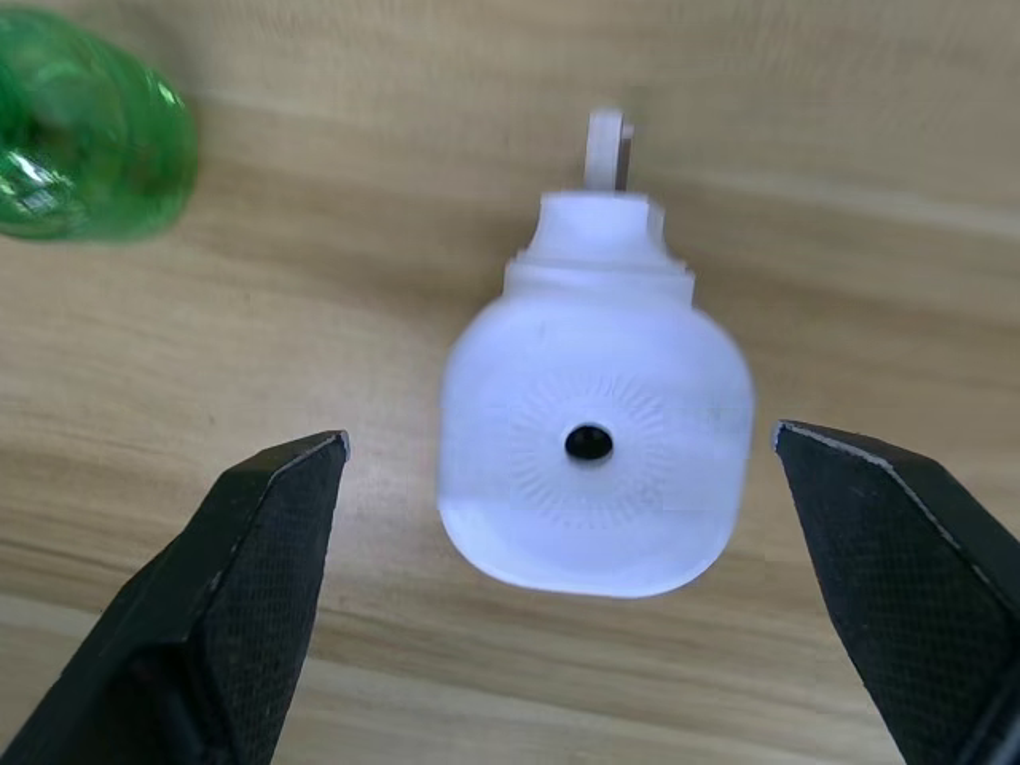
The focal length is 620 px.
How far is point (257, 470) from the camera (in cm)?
7.6
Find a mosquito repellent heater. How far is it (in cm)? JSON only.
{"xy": [592, 461], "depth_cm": 10.1}
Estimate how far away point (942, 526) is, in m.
0.07
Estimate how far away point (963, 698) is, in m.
0.06
